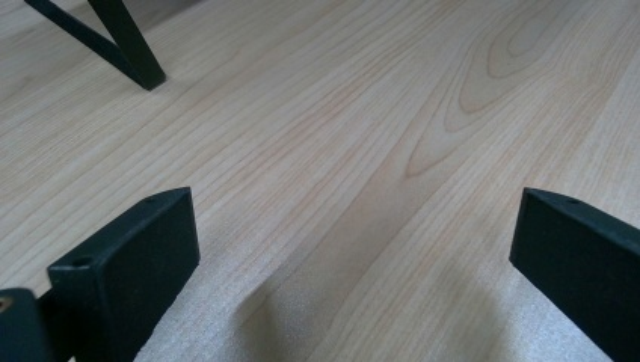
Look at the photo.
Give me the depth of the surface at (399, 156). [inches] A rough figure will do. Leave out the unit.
8
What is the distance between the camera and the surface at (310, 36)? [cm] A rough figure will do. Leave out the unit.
28
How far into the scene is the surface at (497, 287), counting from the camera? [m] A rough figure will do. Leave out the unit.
0.15
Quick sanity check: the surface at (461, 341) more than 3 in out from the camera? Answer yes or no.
Yes.
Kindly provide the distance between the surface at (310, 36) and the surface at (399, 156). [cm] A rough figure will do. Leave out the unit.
14
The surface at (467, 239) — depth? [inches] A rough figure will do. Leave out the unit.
6
